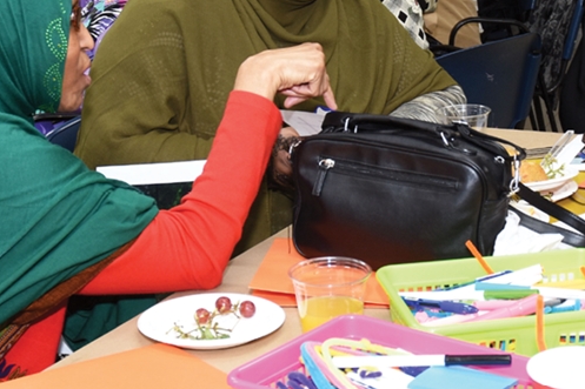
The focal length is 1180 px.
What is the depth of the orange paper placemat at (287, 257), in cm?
166.8
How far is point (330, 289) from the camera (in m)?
1.494
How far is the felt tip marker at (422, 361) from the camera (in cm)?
125.4
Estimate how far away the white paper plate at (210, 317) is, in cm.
151.3
